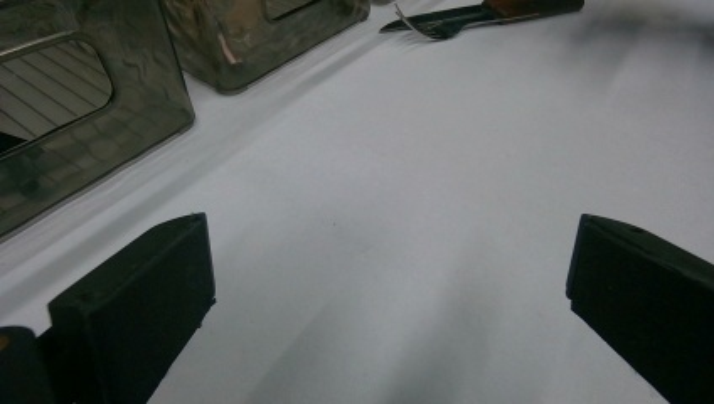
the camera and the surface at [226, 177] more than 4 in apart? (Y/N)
Y
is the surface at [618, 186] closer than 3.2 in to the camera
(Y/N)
N
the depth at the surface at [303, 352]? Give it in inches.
4.9
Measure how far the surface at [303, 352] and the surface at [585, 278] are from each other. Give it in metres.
0.089
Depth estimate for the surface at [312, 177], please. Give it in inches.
7.0
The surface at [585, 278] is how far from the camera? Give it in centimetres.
8.0
